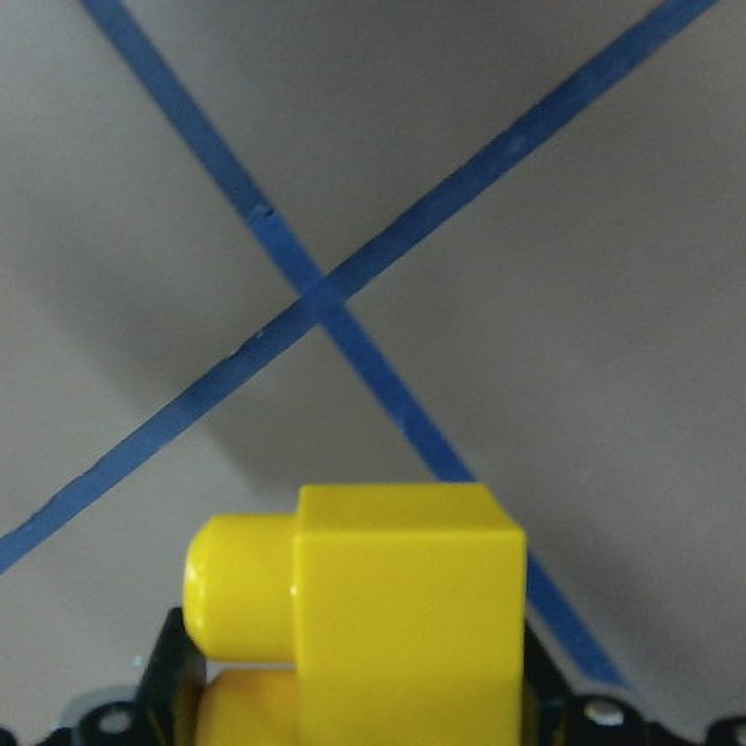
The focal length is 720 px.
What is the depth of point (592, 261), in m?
0.220
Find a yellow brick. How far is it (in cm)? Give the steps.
Location: (389, 606)
Endpoints: (184, 614), (524, 614)
Size in pixels = 524 − 184 = 340 px
Real size ≈ 6.3 cm
Distance from the camera = focal length × real size / size in pixels = 720 × 6.3 / 340 = 13.3 cm
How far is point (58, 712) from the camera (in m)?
0.254
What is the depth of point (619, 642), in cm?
23.8
